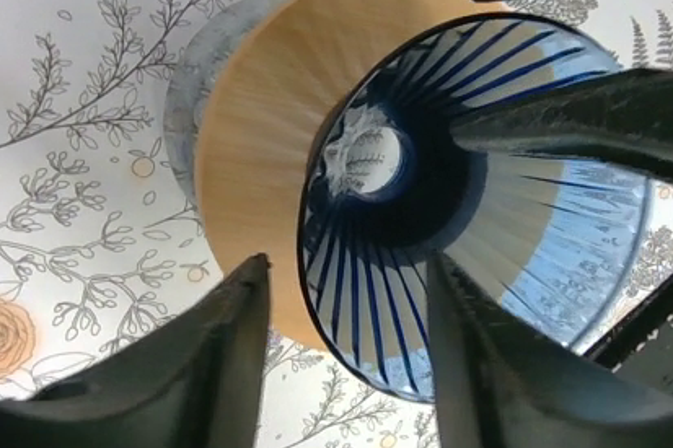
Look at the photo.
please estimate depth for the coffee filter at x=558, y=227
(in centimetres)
Estimated at 19.1cm.
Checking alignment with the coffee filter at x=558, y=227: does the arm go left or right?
I'd say right.
